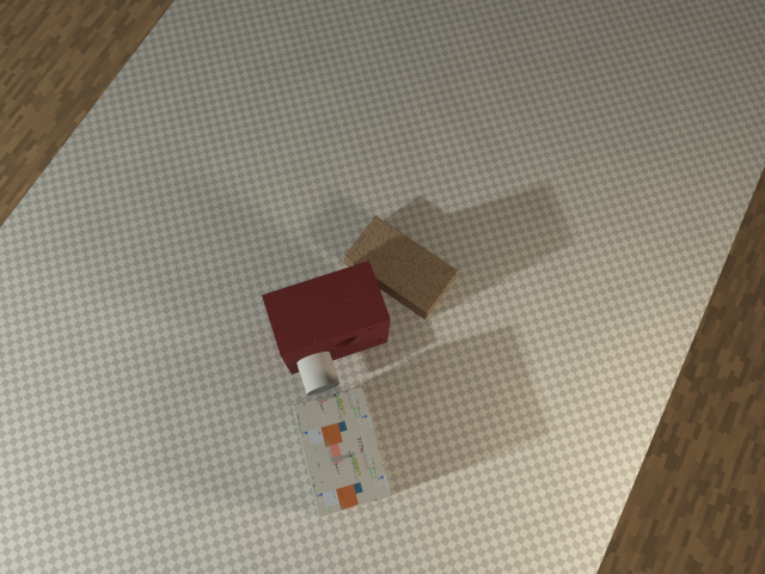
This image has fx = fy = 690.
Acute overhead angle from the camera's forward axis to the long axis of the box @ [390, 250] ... 59 degrees
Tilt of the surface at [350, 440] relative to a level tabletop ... 0 degrees
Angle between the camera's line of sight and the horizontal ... 73 degrees
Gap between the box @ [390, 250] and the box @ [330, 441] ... 13 centimeters
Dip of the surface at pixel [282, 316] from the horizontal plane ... 0 degrees
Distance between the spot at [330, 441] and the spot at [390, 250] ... 26 centimeters
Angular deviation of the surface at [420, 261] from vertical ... 90 degrees
